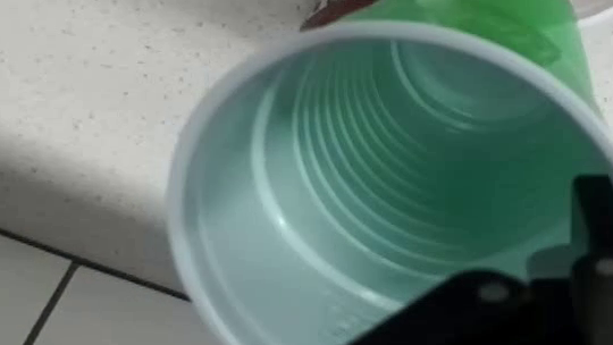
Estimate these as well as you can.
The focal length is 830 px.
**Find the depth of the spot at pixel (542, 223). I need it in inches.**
7.8 in

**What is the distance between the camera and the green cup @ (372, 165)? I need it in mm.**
215 mm

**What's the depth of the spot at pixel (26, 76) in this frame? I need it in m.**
0.521 m

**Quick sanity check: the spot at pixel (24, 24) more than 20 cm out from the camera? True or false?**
true

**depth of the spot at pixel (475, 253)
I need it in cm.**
20.4 cm

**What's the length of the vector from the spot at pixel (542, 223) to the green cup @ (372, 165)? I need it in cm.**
4.6 cm

